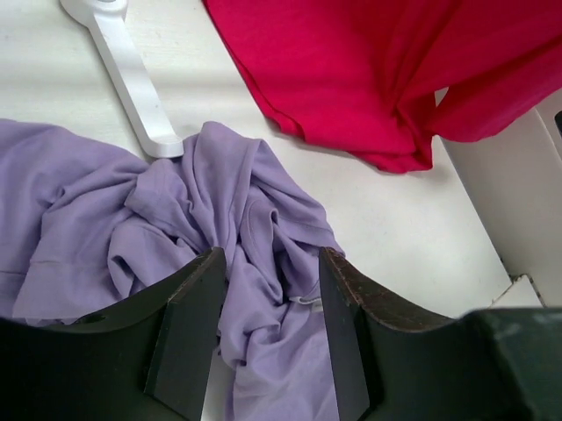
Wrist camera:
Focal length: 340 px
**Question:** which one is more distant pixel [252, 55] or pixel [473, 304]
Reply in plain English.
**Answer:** Between pixel [252, 55] and pixel [473, 304], the object deeper in the scene is pixel [473, 304].

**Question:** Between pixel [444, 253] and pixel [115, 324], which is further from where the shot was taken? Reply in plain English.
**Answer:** Seen from the camera, of pixel [115, 324] and pixel [444, 253] the further one is pixel [444, 253].

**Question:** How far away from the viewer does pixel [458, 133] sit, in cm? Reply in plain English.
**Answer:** Along the camera's viewing axis, pixel [458, 133] is 52.9 centimeters out.

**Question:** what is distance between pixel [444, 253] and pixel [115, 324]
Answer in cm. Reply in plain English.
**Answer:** Going straight from pixel [444, 253] to pixel [115, 324] covers 56.5 centimeters.

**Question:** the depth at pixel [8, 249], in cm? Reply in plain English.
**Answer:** Seen from the camera, pixel [8, 249] lies at a depth of 22.4 centimeters.

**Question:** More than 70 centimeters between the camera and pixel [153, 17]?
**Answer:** no

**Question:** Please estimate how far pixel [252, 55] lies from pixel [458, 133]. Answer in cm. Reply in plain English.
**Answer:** As the crow flies, pixel [252, 55] to pixel [458, 133] is 33.3 centimeters.

